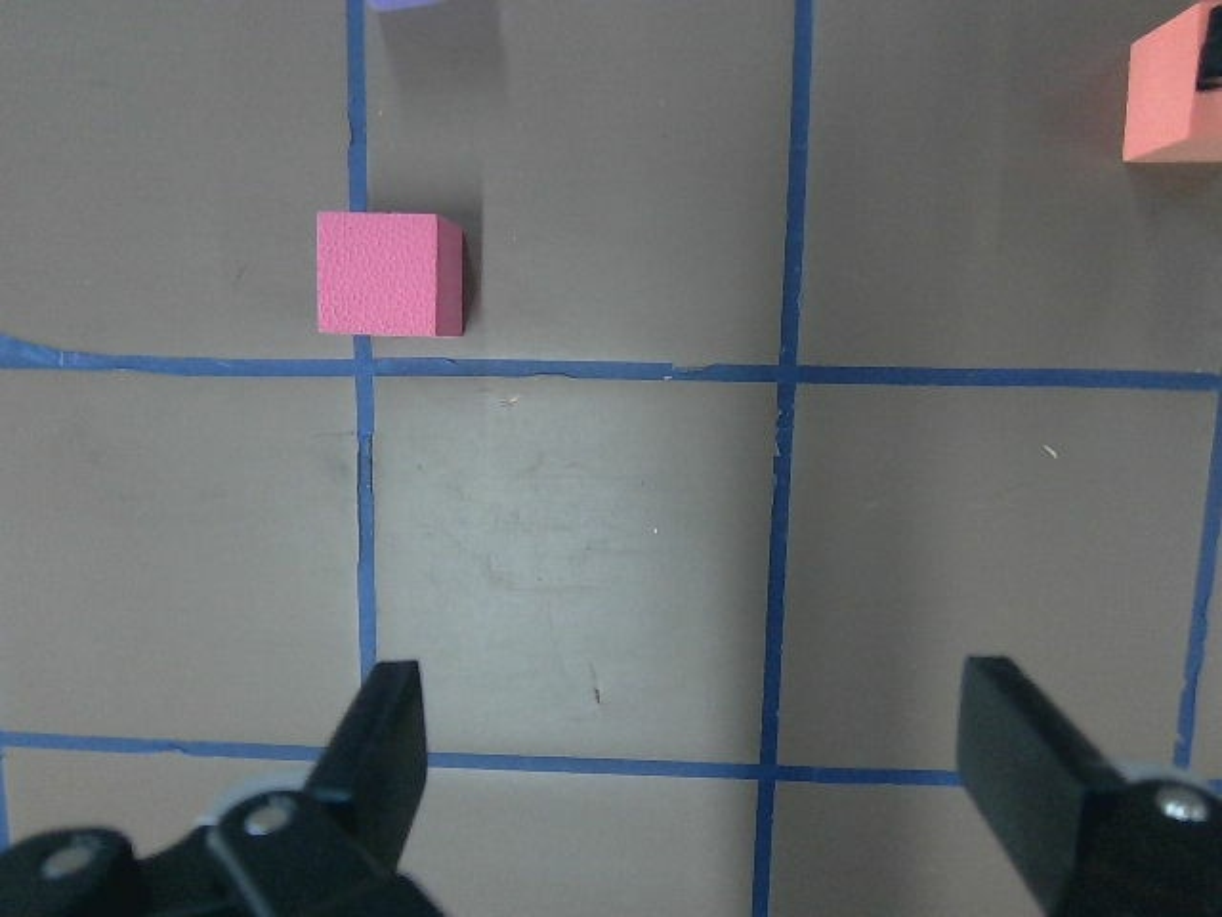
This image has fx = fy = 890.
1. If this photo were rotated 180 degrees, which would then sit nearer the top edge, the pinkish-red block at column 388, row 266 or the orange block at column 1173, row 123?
the pinkish-red block
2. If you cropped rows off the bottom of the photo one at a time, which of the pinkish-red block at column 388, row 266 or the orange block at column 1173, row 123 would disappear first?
the pinkish-red block
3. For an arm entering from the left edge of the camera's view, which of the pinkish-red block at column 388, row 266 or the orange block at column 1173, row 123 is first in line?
the pinkish-red block
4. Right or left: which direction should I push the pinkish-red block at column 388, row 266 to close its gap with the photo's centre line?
right
